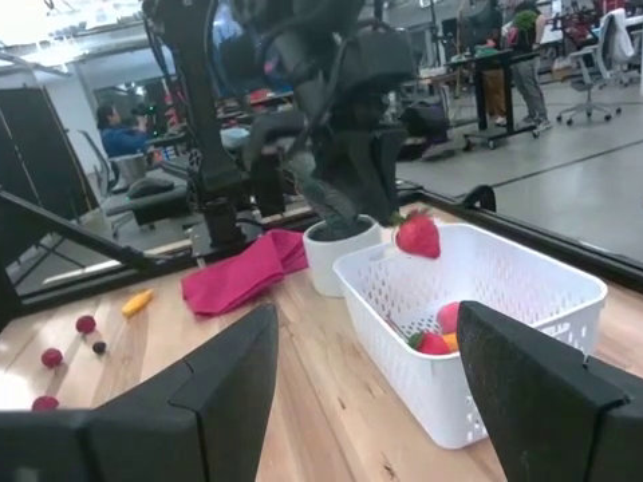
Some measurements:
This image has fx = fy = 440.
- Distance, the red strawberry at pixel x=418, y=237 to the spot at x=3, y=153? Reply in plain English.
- It's about 194.4 inches.
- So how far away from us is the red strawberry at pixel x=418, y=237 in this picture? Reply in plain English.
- Somewhere near 12.4 inches.
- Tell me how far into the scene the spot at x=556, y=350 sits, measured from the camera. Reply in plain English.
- Somewhere near 3.0 inches.
